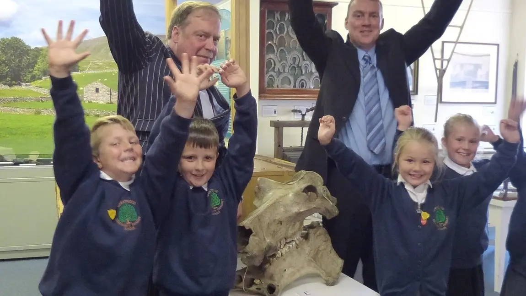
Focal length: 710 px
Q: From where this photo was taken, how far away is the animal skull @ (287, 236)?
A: 102.4 inches
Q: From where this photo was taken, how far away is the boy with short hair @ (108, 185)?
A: 86.3 inches
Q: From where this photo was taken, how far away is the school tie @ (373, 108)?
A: 106.7 inches
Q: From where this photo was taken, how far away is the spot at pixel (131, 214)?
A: 86.3 inches
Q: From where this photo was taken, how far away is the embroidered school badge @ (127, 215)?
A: 86.1 inches
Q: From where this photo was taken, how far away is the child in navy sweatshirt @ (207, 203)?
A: 92.6 inches
